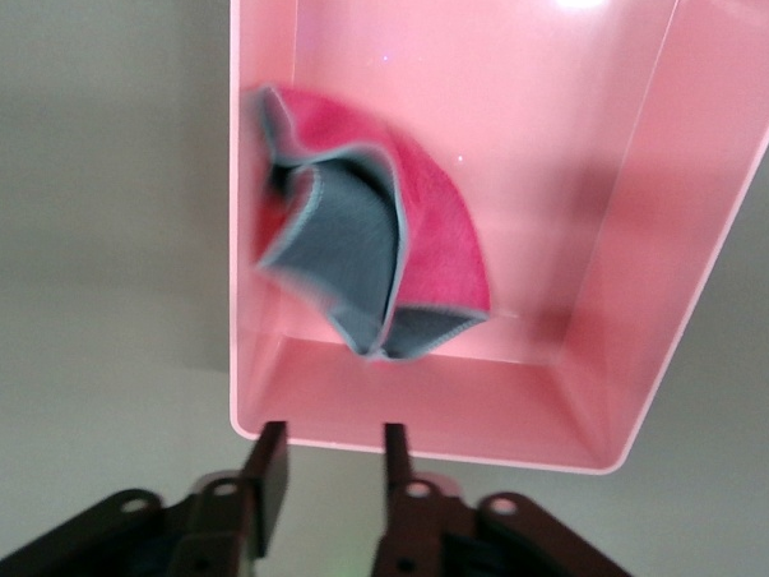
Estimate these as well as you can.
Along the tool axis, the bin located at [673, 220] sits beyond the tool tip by 4 inches.
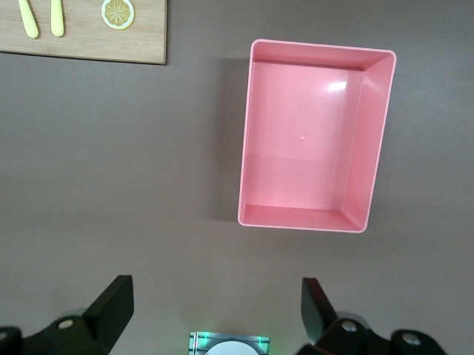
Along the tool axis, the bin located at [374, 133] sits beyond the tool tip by 14 inches.
